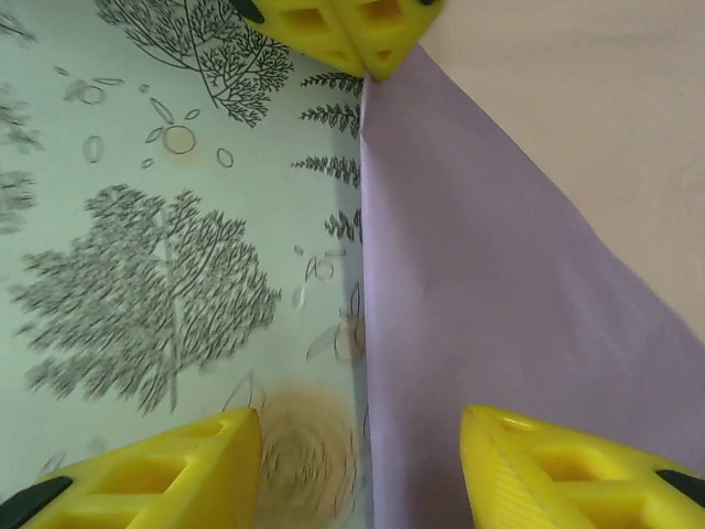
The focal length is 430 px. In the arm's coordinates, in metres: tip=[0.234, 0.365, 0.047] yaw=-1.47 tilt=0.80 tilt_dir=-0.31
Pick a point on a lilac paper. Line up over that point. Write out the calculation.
Lilac paper: at (500, 303)
Going straight down, the gripper lands at: (317, 419)
Offset right in the image ≈ 0.066 m
Offset up in the image ≈ 0.036 m
Image right, in the arm's axes = (cos(yaw), sin(yaw)) = (cos(-1.47), sin(-1.47)) = (0.101, -0.995)
Image up, in the arm's axes = (-sin(yaw), cos(yaw)) = (0.995, 0.101)
Move = offset right × image right + offset up × image up = 0.066 × (0.101, -0.995) + 0.036 × (0.995, 0.101) = (0.042, -0.062) m
New position = tip + move = (0.234, 0.365) + (0.042, -0.062) = (0.276, 0.303) m
Distance to move = √(0.042² + (-0.062)²) = 0.075 m
Lined up already (within 0.02 m)? 0.075 ≥ 0.02, so no
